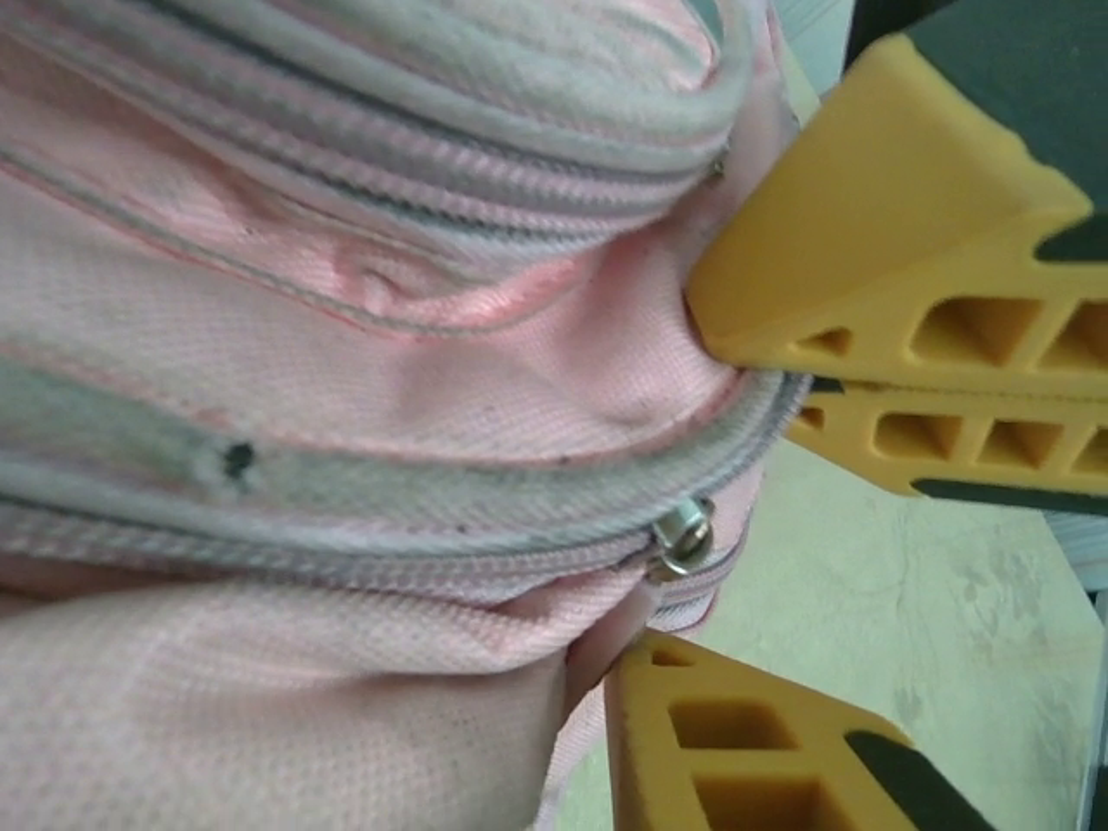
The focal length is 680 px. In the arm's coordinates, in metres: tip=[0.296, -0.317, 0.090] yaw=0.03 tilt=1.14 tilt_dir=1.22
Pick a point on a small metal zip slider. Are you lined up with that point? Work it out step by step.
Small metal zip slider: pixel (679, 539)
Going straight down, the gripper lands at: (552, 657)
Error right in the image ≈ -0.009 m, after correcting for the viewing angle (in raw pixels, the point is right of the landing spot)
Error up in the image ≈ 0.006 m
Image right, in the arm's axes = (cos(yaw), sin(yaw)) = (cos(0.03), sin(0.03)) = (1.000, 0.030)
Image up, in the arm's axes = (-sin(yaw), cos(yaw)) = (-0.030, 1.000)
Move = error right × image right + error up × image up = -0.009 × (1.000, 0.030) + 0.006 × (-0.030, 1.000) = (-0.009, 0.006) m
Goal = tip + move = (0.296, -0.317) + (-0.009, 0.006) = (0.287, -0.311) m
Distance to move = √((-0.009)² + 0.006²) = 0.011 m
Lined up (within 0.02 m)? 0.011 < 0.02, so yes
